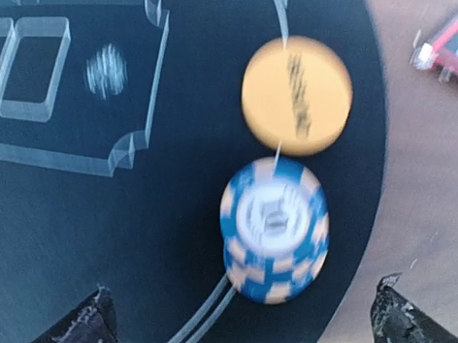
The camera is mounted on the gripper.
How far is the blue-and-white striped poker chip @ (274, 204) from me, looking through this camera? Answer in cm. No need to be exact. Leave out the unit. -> 12
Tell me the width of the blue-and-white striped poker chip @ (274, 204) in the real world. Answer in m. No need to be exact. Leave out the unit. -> 0.04
